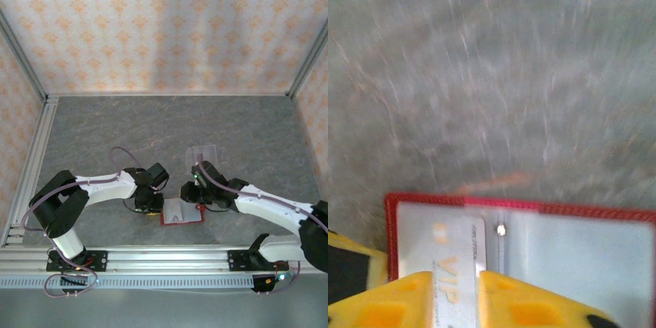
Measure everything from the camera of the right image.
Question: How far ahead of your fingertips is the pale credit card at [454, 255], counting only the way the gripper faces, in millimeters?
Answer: 59 mm in the pointing direction.

